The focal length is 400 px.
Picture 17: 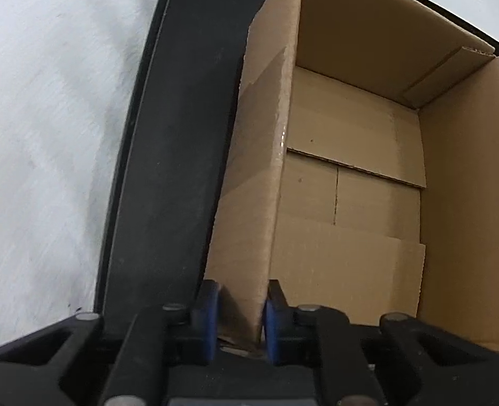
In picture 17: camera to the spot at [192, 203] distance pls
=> 22.8 centimeters
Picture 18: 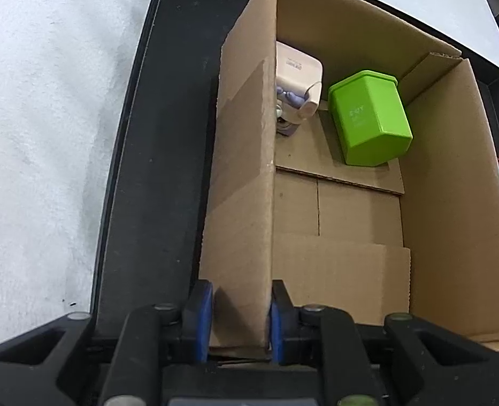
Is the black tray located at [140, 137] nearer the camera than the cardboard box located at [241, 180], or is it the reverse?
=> the cardboard box
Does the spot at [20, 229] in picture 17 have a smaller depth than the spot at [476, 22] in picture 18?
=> yes
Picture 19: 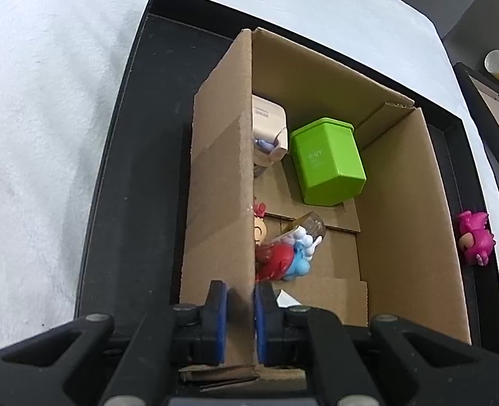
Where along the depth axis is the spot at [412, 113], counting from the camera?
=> 28.6 centimeters
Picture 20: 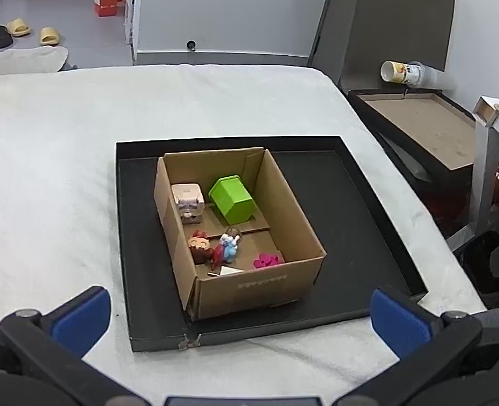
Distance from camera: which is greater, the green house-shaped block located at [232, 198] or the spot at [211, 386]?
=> the green house-shaped block located at [232, 198]
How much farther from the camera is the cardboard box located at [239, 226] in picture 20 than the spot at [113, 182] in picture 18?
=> 35.3 centimeters
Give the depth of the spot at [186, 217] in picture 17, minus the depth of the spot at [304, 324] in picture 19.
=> 12.7 centimeters
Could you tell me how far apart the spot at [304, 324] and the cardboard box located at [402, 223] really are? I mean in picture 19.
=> 20.8 centimeters
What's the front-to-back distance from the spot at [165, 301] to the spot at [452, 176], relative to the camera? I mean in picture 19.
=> 22.5 centimeters
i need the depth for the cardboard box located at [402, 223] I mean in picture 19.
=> 28.0 centimeters
